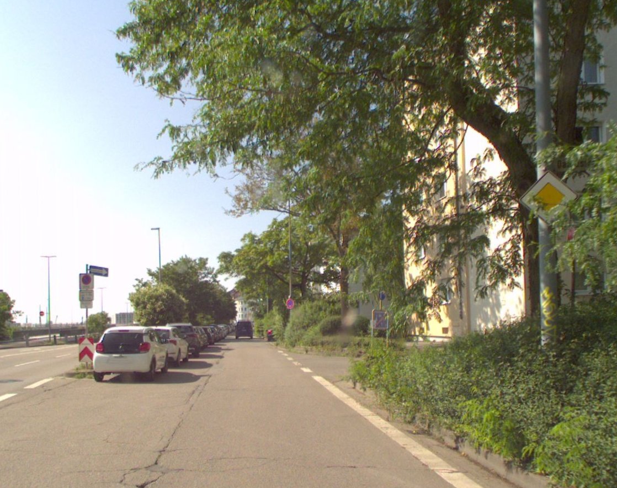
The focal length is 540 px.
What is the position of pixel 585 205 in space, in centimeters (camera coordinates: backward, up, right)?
(-340, 19, 157)

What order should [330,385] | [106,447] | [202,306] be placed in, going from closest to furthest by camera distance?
1. [106,447]
2. [330,385]
3. [202,306]

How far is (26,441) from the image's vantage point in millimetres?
6408

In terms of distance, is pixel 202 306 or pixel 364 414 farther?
pixel 202 306

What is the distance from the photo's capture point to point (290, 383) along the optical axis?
13.2 metres

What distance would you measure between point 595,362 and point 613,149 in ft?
9.12

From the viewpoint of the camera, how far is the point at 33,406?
30.9ft

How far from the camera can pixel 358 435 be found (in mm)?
6964

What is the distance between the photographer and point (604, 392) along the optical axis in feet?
15.3

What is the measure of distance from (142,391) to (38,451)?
6001mm

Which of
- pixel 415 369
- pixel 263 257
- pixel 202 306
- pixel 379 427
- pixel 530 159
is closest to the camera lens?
pixel 530 159

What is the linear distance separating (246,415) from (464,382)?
12.3 ft

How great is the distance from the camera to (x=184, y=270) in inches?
1950

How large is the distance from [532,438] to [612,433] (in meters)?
0.97

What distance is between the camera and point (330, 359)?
874 inches

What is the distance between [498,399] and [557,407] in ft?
2.21

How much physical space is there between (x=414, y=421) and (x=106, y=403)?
5.96 metres

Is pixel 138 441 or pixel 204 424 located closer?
pixel 138 441

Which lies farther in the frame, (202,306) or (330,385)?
(202,306)

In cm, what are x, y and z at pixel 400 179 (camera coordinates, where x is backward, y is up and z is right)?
(-812, 87, 124)

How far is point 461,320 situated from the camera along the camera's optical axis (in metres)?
27.3

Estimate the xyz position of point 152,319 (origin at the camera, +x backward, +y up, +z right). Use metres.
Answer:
(-31.31, -4.54, -9.66)

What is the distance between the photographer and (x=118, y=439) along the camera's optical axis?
6483 millimetres
